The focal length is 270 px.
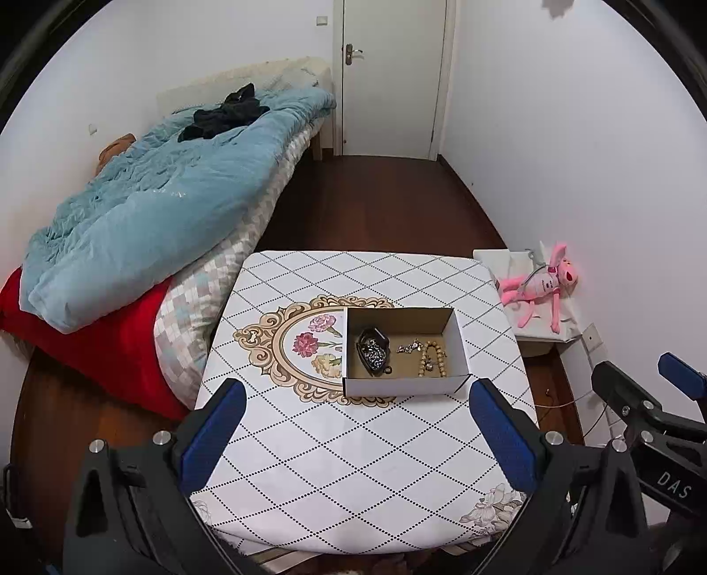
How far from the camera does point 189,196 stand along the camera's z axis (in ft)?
1.594

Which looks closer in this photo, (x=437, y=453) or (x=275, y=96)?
(x=437, y=453)

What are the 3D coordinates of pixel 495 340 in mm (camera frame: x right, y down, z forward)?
(260, 74, 456)

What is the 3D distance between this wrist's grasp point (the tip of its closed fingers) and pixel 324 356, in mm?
313

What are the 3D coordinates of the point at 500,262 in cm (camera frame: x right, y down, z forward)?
(57.2, -15.2, 95.6)

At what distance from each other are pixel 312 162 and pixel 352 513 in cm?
230.0

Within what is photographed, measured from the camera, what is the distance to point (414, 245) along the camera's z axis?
1.351 meters

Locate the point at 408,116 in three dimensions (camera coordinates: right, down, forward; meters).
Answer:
(0.435, -1.532, 1.846)

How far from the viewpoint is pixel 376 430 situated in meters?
0.356

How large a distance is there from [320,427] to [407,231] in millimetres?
1245

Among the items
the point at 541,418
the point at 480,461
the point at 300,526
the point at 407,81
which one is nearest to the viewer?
the point at 300,526

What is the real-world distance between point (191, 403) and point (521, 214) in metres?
1.426

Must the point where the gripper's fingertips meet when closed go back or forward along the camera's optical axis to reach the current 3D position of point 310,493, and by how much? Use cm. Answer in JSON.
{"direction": "forward", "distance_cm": 16.2}

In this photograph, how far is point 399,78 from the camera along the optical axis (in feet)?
5.202

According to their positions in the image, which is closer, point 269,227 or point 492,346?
point 492,346

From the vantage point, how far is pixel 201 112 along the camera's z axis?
110.8 centimetres

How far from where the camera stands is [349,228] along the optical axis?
55.80 inches

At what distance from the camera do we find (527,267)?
3.053 feet

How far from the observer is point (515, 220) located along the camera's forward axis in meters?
1.127

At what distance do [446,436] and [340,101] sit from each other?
7.552 ft

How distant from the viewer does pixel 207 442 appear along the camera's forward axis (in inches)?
2.81

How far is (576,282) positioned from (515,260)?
0.923ft

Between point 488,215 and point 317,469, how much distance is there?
1564 mm

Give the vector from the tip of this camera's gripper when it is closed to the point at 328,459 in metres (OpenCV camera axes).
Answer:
(-0.038, 0.184, 0.195)

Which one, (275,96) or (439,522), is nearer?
(439,522)

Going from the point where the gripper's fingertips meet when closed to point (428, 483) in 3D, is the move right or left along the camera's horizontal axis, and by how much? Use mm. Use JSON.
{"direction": "right", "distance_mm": 100}

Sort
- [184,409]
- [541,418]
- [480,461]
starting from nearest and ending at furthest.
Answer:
[480,461] → [184,409] → [541,418]
